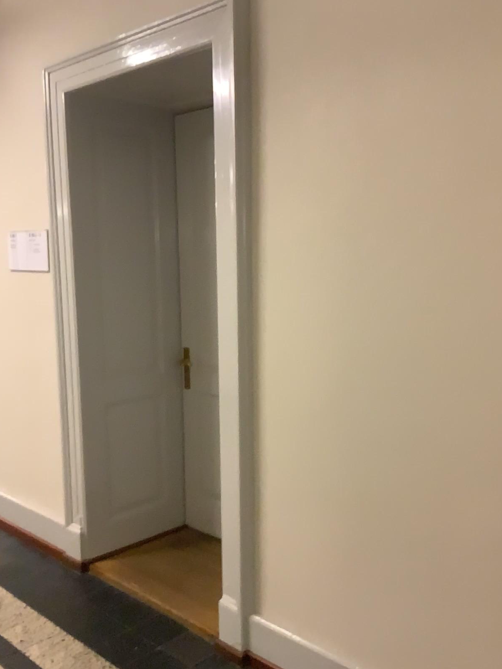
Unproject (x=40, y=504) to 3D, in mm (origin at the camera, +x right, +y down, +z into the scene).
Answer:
(-1186, 960, 3817)

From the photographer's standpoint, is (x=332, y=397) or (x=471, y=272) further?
(x=332, y=397)

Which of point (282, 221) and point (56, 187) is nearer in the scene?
point (282, 221)

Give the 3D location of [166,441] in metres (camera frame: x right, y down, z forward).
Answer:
(-0.47, 0.60, 3.76)

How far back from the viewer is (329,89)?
85.9 inches

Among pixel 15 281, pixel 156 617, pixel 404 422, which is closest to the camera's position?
pixel 404 422

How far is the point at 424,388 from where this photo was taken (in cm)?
202

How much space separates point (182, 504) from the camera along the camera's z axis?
387 cm

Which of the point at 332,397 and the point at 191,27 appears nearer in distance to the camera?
the point at 332,397

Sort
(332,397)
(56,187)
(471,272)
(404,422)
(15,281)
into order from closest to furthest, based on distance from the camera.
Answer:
(471,272) < (404,422) < (332,397) < (56,187) < (15,281)

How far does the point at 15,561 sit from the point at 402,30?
122 inches

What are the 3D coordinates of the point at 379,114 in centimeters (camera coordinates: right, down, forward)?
(39, -67, 206)

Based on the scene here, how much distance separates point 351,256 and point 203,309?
5.19 ft

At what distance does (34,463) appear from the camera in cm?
385

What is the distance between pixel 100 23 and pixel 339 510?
233 centimetres

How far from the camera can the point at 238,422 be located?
2.54 metres

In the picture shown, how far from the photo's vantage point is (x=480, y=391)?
189 centimetres

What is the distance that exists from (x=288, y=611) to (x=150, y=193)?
7.15ft

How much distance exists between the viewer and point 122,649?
2.73 metres

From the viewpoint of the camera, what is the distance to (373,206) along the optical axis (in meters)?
2.10

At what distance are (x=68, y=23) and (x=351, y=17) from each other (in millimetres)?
1677

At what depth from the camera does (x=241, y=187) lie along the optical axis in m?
2.44

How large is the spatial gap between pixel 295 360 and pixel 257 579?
0.90 m
